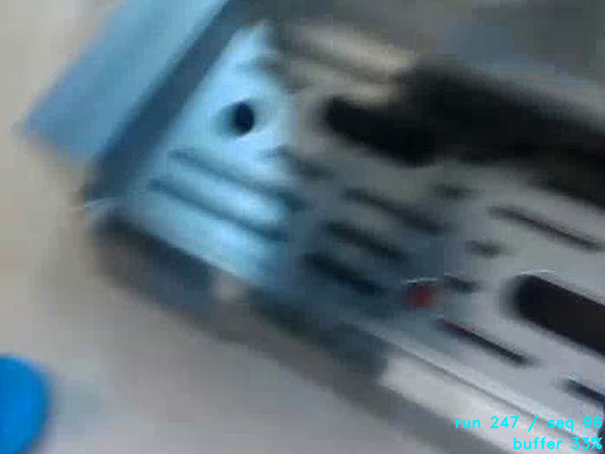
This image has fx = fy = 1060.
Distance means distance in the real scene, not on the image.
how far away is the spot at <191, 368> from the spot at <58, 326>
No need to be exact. About 0.07m.
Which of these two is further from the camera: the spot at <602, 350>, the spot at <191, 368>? The spot at <191, 368>.
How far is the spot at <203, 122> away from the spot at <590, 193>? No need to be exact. About 0.16m.
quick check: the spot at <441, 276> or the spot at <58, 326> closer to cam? The spot at <441, 276>.
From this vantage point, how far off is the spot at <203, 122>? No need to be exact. About 0.45m.
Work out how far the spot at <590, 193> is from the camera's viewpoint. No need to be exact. About 0.38m.
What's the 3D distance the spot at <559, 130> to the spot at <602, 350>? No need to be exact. About 0.09m.
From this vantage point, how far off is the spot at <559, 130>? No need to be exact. About 0.39m.
